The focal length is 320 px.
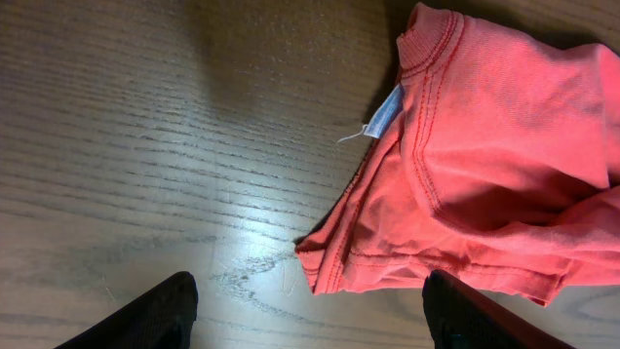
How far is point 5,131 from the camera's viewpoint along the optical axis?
144 mm

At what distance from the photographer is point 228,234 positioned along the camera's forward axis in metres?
0.19

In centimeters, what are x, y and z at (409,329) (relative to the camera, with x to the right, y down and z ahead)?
(8.3, 12.9, 26.0)

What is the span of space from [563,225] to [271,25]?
20.4 cm

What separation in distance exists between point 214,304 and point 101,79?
0.490 feet

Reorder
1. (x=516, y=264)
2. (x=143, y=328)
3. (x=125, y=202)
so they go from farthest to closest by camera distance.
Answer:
(x=516, y=264) > (x=125, y=202) > (x=143, y=328)

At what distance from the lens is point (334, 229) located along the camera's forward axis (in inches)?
7.85

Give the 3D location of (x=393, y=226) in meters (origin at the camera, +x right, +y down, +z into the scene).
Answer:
(0.050, 0.031, 0.191)

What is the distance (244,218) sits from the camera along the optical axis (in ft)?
0.61

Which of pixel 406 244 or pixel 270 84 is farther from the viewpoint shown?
pixel 406 244

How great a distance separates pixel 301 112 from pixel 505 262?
0.18 meters

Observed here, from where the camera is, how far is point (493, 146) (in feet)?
0.56

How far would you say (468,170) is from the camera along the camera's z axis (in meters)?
0.18

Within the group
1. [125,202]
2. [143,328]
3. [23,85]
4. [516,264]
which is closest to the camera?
[143,328]

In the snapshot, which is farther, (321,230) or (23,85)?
(321,230)

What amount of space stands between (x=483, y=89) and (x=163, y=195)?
0.17 m

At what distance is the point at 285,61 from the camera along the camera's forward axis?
154 millimetres

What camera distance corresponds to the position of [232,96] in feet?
0.51

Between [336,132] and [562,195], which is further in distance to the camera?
[562,195]

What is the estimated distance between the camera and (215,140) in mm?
164

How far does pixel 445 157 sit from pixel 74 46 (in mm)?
185

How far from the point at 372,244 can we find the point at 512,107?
0.10m

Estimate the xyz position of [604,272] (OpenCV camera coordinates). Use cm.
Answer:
(20.7, 6.9, 21.9)
